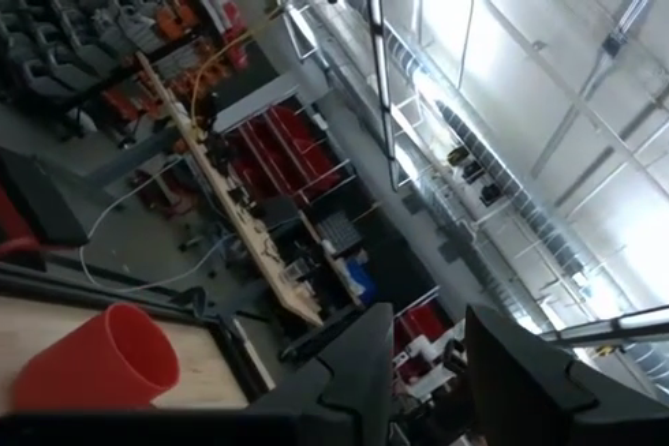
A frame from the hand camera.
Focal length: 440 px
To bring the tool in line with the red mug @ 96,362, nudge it left.
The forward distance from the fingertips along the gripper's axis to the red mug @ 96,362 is 18.7 cm.
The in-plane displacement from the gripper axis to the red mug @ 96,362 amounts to 23.6 cm to the left and 13.9 cm down.
